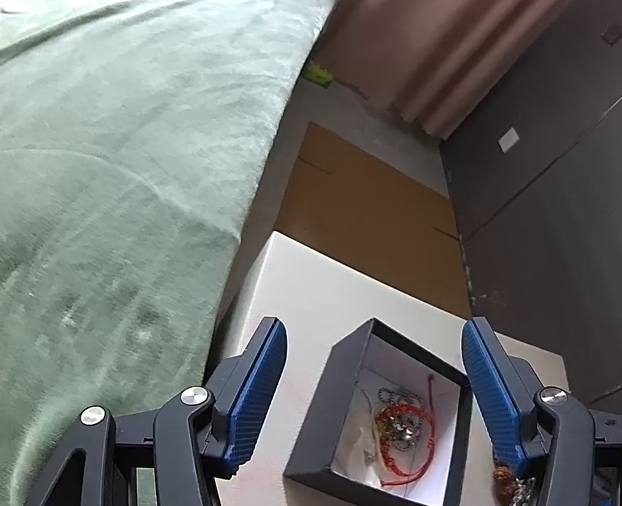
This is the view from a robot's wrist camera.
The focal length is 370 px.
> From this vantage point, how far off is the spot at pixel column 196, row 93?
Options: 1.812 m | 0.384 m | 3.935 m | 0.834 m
0.384 m
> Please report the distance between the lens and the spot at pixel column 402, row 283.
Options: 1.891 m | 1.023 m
1.023 m
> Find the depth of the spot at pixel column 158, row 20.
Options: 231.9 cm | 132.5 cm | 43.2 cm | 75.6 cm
43.2 cm
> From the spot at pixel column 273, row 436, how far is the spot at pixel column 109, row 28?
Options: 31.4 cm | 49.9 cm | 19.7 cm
49.9 cm
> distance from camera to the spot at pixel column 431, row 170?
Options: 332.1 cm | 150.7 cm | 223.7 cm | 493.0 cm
150.7 cm
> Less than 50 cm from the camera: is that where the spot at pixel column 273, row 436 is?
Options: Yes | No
Yes
